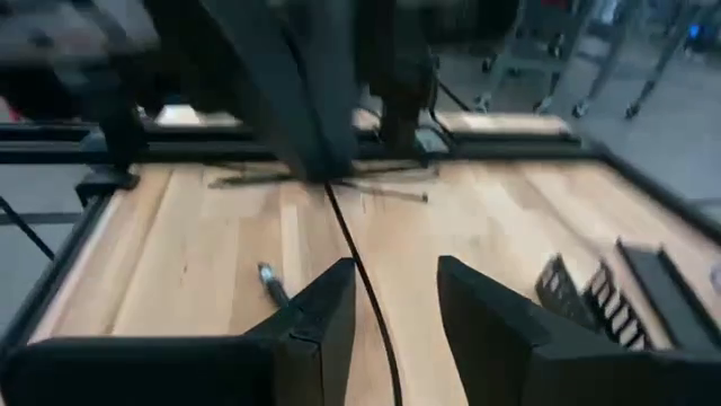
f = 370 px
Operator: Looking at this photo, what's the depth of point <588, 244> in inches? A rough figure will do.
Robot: 17 inches
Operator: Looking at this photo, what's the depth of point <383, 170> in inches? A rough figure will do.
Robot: 20 inches
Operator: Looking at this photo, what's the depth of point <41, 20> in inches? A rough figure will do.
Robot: 4 inches
